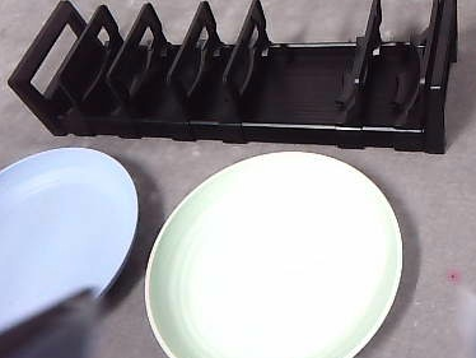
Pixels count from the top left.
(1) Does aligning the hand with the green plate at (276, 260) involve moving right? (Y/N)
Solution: N
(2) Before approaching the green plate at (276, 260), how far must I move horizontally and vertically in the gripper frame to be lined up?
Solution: Left by 1 in, then down by 6 in.
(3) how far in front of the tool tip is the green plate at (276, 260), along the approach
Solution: Roughly 12 in.
